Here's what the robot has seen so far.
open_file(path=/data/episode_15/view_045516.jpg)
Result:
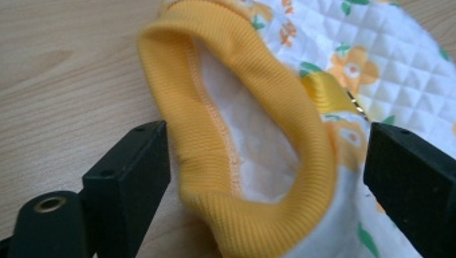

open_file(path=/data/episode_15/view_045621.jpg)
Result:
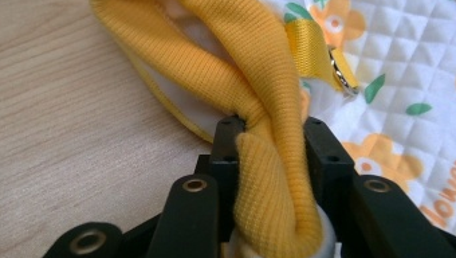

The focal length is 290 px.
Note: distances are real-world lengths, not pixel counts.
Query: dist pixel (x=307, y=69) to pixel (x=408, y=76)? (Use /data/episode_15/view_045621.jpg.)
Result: 0.053m
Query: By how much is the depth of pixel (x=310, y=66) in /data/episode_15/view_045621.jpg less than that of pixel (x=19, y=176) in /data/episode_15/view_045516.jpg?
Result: 0.036m
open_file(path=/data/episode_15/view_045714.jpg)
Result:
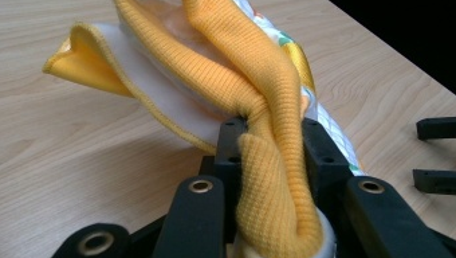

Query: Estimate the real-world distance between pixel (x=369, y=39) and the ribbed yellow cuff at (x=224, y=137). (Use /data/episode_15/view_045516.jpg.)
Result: 0.099m
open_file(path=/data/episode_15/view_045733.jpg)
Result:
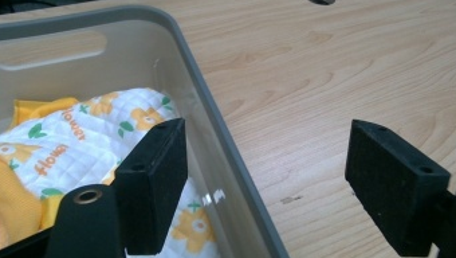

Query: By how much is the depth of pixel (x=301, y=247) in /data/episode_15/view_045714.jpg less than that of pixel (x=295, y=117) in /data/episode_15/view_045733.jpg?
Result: 0.224m
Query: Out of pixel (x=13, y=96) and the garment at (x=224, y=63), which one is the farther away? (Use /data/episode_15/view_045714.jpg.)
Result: pixel (x=13, y=96)
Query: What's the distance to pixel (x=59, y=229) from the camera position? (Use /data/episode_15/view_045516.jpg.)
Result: 0.057m
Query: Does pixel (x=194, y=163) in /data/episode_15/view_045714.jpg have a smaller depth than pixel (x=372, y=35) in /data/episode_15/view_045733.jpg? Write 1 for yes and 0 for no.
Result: 1
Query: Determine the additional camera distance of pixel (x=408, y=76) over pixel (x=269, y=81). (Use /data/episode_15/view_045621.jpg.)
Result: 0.031m
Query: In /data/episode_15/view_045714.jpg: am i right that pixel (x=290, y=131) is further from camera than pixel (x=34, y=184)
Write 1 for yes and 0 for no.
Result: 0
